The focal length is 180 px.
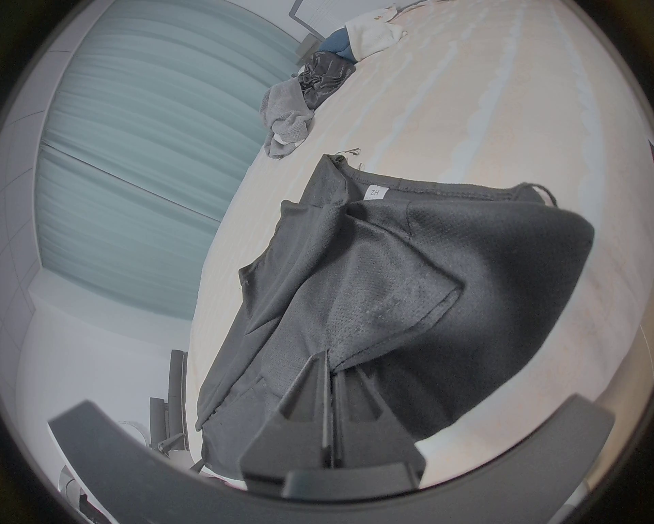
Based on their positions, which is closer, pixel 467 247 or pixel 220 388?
pixel 467 247

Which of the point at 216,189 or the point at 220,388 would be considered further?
the point at 216,189

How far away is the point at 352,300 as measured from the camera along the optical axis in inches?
3.79

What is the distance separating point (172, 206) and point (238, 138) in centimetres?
82.7

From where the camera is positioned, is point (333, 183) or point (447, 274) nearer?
point (447, 274)

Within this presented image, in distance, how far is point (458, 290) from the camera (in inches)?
2.56

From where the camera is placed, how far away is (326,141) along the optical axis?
22.9cm

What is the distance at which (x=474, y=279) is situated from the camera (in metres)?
0.06

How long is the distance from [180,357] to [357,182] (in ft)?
8.56

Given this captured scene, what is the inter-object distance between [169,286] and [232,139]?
1.67 metres

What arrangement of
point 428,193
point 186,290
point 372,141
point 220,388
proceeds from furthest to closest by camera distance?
point 186,290, point 220,388, point 372,141, point 428,193

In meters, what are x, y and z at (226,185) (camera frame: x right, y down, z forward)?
(-0.854, -0.658, 1.308)

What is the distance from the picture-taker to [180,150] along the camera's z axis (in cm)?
98.7

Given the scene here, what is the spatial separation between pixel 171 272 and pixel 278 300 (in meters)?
2.11

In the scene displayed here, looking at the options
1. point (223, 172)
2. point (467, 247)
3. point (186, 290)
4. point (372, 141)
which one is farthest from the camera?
point (186, 290)

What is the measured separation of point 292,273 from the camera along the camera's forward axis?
5.34 inches

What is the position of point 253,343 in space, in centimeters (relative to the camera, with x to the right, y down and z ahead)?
(-8.1, 8.9, 17.6)

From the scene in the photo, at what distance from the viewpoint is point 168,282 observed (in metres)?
1.54

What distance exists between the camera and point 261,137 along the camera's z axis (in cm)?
119.1

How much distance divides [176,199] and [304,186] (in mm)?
1653

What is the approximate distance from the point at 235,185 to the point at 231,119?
0.54 meters

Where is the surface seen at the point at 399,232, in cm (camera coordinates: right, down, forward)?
(4.1, -1.7, 9.5)

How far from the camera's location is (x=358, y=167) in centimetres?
15.3
